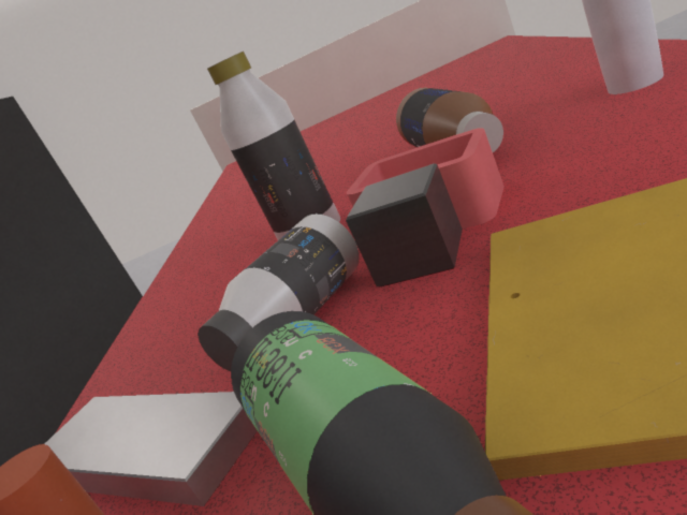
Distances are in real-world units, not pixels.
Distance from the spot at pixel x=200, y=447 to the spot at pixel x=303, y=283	102 millimeters
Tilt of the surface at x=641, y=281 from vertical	90°
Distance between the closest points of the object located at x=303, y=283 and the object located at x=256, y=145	75 millimeters
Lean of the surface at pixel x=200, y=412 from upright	90°
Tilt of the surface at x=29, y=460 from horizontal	0°
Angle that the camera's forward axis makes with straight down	69°
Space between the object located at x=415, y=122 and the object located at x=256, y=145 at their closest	86 millimeters
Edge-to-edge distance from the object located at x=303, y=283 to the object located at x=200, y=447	21 millimeters
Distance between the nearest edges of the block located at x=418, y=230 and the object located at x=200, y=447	100 millimeters
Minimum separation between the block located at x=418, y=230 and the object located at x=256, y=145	97 millimeters
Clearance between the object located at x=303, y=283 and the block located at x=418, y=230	10 millimeters
